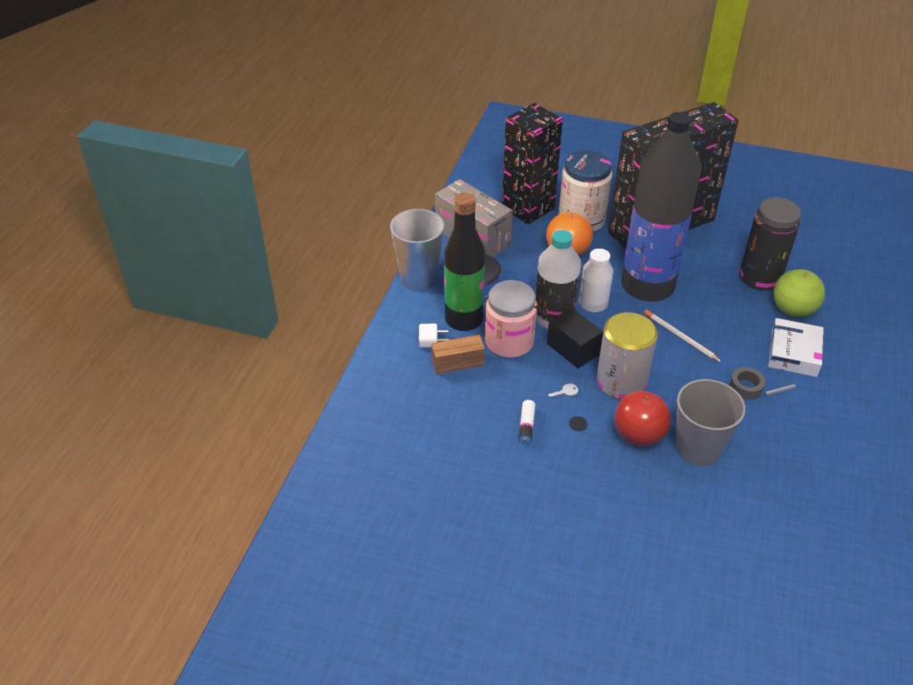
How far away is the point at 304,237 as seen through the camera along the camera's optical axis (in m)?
3.03

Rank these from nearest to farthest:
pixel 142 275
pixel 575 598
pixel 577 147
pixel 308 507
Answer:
pixel 575 598, pixel 308 507, pixel 577 147, pixel 142 275

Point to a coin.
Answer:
(578, 424)

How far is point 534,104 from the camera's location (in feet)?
5.23

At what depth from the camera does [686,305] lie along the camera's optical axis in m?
1.52

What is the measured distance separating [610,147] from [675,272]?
427 millimetres

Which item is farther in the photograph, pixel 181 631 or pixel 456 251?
pixel 181 631

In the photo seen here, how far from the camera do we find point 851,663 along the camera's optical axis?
3.612 ft

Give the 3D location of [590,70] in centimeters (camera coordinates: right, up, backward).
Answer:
(52.9, 107.3, -376.2)

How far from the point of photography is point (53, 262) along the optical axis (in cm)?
294.5

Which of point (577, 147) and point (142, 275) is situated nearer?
point (577, 147)

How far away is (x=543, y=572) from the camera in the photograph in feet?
3.89

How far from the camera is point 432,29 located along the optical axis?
3993 mm

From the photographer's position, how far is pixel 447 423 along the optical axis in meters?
1.35

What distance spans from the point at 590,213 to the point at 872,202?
1.739ft

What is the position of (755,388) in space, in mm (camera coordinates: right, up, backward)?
(430, -66, -1374)

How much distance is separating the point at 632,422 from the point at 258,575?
0.52 metres

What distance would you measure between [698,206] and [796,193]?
0.763ft

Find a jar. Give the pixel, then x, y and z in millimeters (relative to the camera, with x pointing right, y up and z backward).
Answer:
[769, 243], at (484, 153, -1475)
